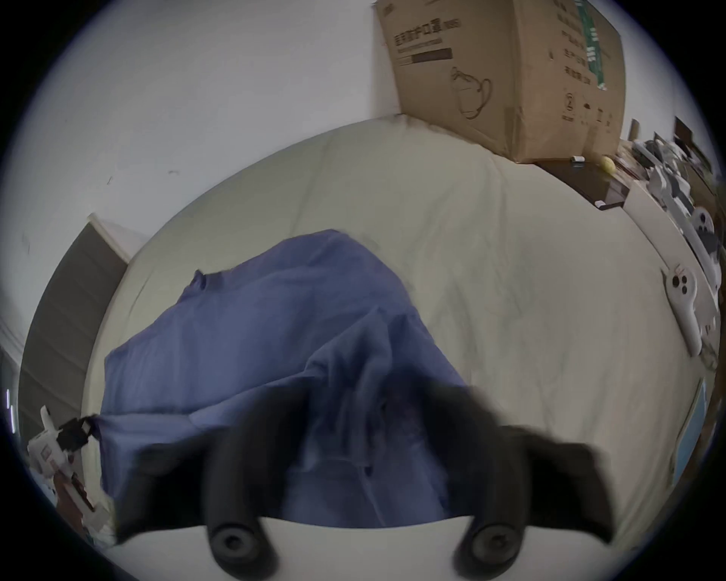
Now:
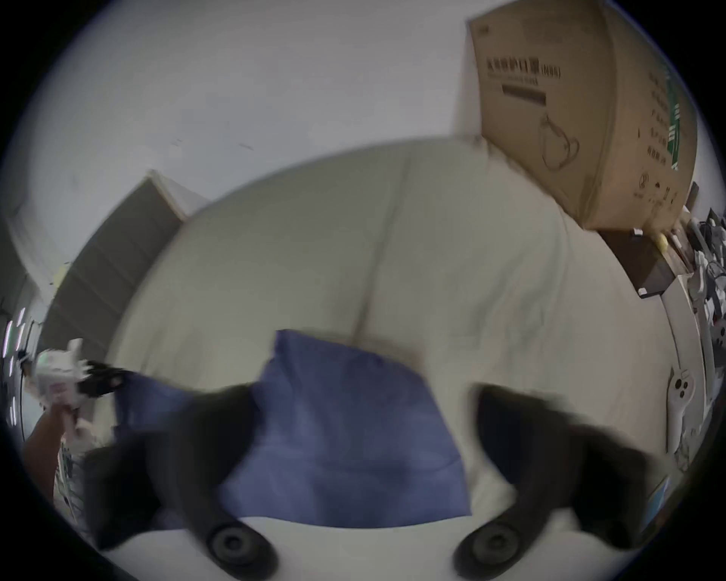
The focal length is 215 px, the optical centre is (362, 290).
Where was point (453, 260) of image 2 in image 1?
[366, 212]
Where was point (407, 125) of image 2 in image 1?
[325, 119]
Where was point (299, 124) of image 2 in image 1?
[221, 140]
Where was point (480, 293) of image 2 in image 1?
[401, 234]
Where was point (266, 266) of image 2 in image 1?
[187, 276]
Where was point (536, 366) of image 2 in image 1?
[498, 297]
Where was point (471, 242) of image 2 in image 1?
[386, 192]
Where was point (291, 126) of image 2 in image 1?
[213, 144]
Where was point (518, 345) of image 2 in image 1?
[465, 277]
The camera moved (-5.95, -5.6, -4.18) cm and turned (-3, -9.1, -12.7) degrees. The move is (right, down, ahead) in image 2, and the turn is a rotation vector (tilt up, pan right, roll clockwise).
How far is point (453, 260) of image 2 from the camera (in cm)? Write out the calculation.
In image 1: (366, 212)
Lens distortion: small
Corrected for the turn = (366, 212) rotated by (3, 9.1, 12.7) degrees = (420, 204)
Parallax in y = 204 - 260 = -56 px
Pixels from centre = 204 - 290 = -86 px
Depth = (focal length · move down - pixels from centre · move ahead) / parallax = (215 · (-5.6) - (-86) · (-4.18)) / (-56) = (-1204 - 359.48) / (-56) = -1563.48 / (-56) = 27.9 cm
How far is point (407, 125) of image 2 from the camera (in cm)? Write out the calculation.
In image 1: (325, 119)
Lens distortion: too large to triangulate
Depth ≈ 63.4 cm
